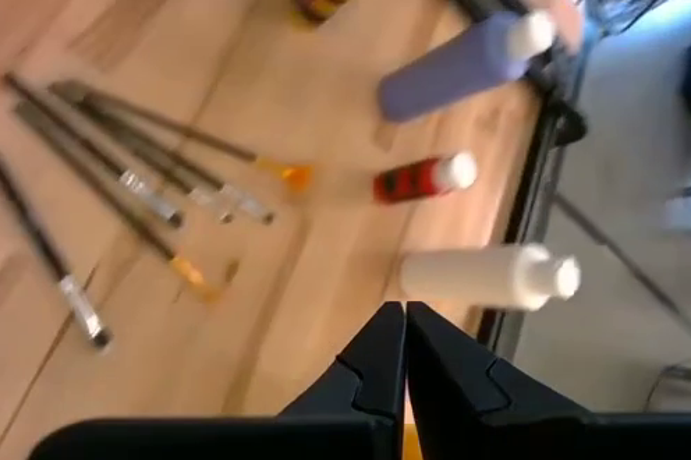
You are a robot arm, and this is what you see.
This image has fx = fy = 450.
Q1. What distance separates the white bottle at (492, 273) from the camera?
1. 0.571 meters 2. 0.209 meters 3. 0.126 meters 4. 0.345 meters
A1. 4

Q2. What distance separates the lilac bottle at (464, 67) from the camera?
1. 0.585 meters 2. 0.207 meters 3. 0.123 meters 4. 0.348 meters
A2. 4

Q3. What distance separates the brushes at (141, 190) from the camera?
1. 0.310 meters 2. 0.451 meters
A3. 1

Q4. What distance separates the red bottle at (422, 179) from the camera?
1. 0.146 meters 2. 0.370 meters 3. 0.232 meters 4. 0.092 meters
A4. 2

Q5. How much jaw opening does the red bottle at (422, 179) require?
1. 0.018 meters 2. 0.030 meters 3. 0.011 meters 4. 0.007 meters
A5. 2

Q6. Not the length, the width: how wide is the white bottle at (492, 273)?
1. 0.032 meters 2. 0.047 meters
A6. 2

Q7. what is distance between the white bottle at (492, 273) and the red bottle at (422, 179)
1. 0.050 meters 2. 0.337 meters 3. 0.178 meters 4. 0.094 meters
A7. 4

